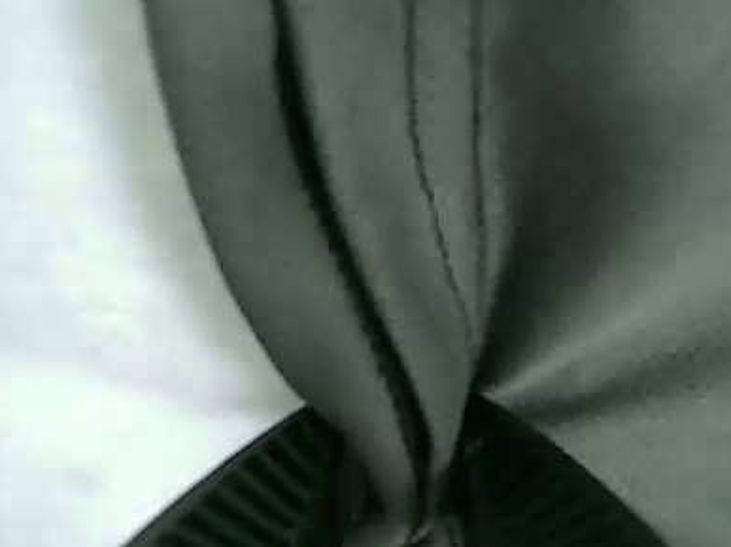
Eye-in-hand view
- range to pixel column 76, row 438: 10.9 cm
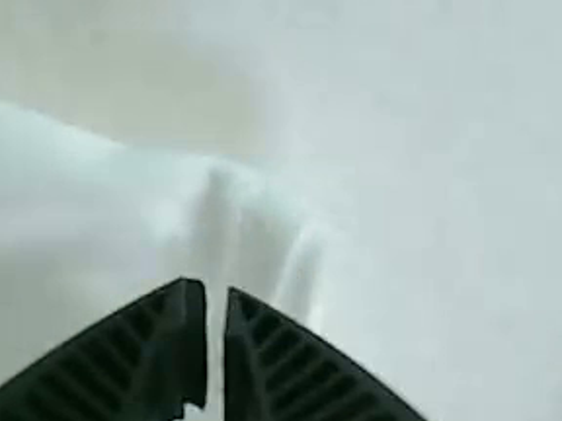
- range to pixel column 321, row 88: 17.4 cm
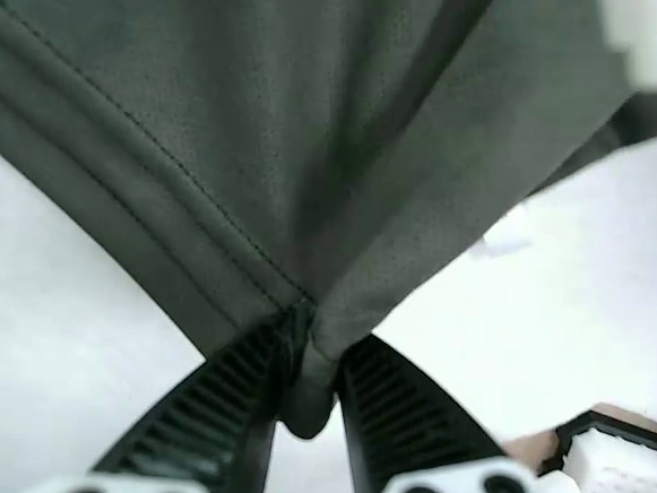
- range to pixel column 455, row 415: 9.0 cm
